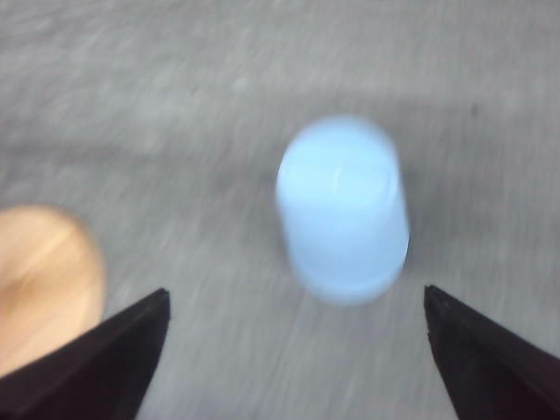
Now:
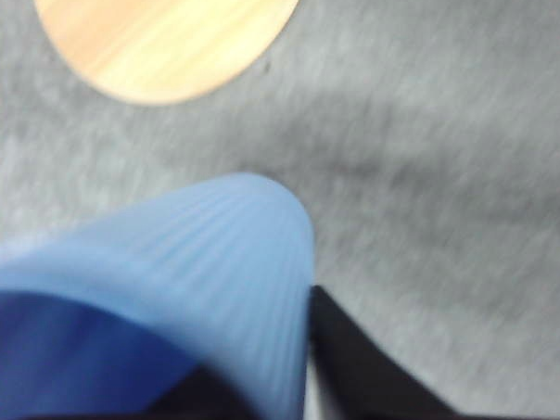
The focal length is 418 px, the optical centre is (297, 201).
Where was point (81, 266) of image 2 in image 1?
out of view
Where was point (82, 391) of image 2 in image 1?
out of view
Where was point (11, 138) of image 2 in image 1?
out of view
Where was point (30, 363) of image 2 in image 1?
out of view
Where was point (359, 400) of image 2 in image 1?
on the gripper
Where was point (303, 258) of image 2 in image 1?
out of view
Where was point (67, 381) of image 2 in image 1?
out of view
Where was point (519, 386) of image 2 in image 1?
out of view
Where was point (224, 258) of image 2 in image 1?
out of view
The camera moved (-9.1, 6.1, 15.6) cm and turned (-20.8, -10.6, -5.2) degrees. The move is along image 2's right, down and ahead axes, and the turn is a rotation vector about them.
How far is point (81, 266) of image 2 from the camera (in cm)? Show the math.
In image 1: out of view, so can't triangulate
Estimated depth: about 15.6 cm
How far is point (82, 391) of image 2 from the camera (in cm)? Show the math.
In image 1: out of view, so can't triangulate
Estimated depth: about 11.8 cm
